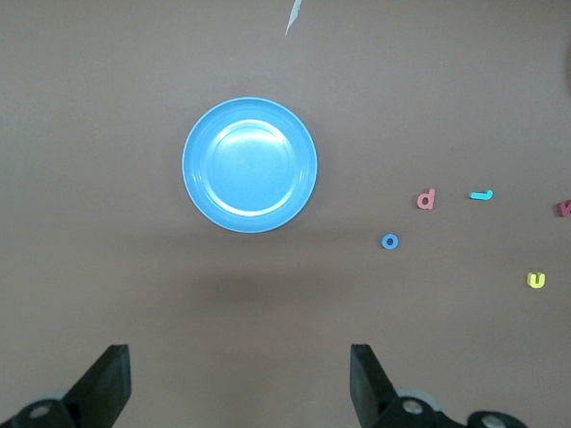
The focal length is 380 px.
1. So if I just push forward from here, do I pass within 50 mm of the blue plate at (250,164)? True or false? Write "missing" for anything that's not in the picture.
false
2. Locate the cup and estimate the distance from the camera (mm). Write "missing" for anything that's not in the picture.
missing
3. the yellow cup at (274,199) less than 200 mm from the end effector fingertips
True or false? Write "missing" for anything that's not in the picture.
missing
